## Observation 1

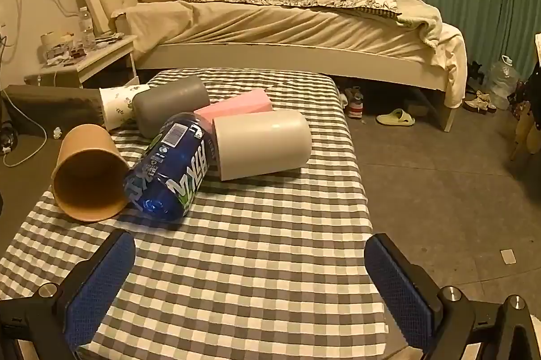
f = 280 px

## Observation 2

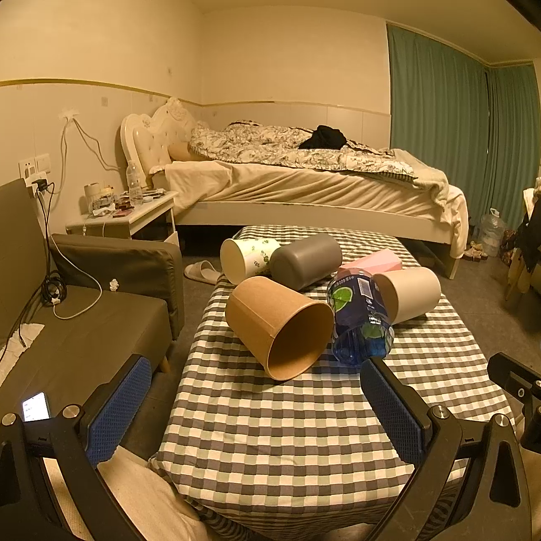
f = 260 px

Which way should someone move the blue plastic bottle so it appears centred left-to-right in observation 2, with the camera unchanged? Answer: left
